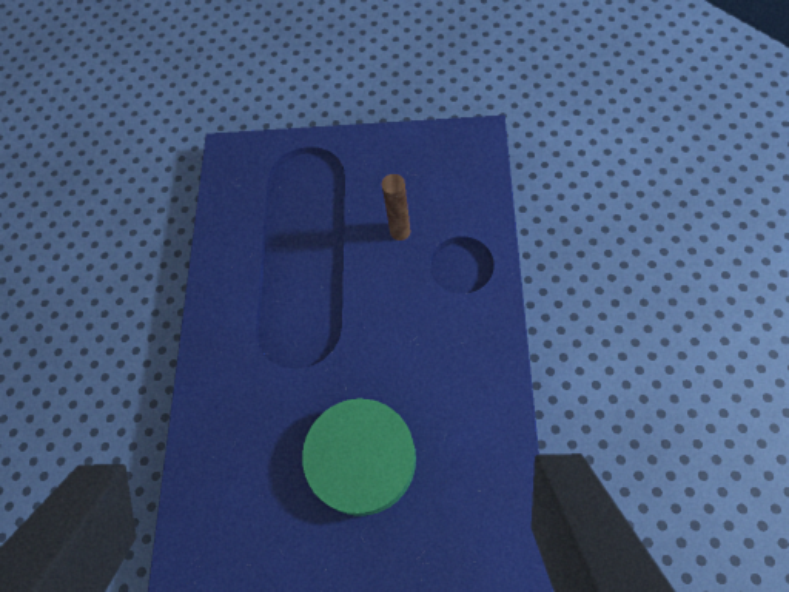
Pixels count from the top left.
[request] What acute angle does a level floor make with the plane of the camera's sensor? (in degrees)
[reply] 24
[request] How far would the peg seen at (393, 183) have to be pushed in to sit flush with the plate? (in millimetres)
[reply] 37
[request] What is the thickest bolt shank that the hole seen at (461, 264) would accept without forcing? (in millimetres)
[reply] 27
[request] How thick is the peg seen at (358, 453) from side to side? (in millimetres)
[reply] 40
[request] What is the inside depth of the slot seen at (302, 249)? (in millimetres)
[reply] 5
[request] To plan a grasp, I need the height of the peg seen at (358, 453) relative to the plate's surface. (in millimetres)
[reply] 12
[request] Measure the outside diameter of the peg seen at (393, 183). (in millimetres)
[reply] 9
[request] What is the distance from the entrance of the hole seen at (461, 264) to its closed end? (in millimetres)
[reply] 6
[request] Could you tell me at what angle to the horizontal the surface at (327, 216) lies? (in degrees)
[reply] 0
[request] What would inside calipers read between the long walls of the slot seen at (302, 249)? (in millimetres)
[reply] 36
